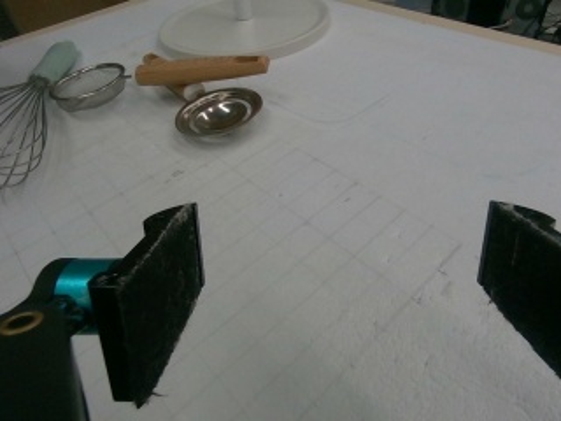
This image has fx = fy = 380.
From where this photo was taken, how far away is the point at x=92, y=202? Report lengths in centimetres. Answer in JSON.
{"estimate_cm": 27.4}
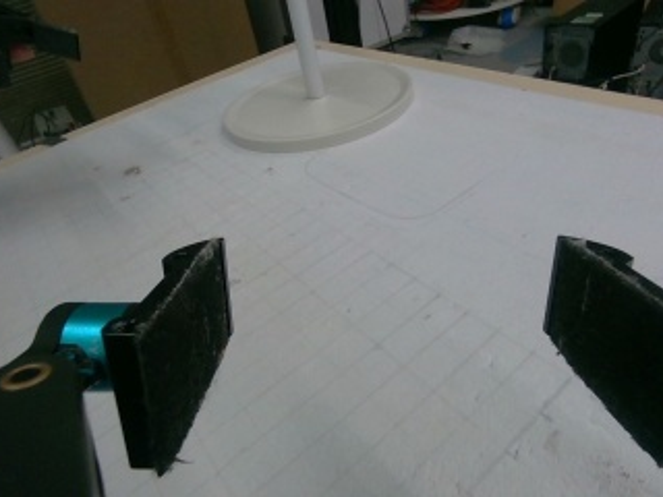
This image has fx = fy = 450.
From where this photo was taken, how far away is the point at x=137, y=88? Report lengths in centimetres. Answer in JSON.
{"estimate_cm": 184.6}
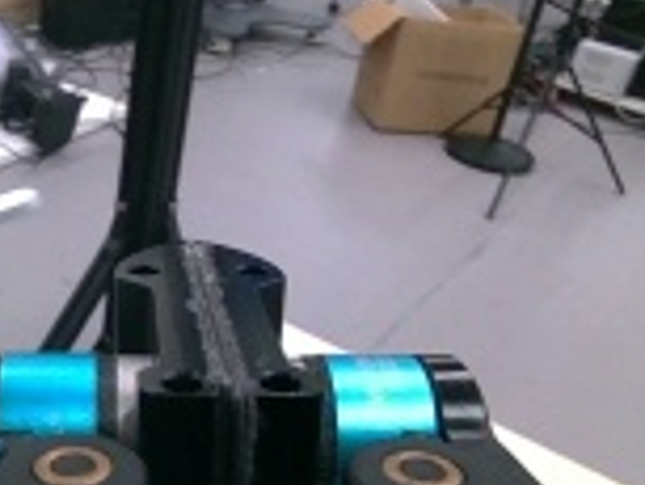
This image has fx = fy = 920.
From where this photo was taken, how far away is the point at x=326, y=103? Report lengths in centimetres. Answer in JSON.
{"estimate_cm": 329.5}
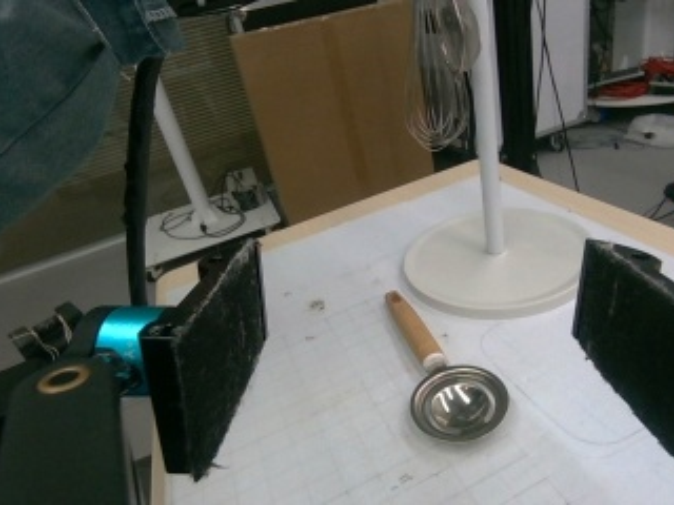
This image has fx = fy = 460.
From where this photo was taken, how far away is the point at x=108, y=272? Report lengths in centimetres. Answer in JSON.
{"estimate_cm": 251.0}
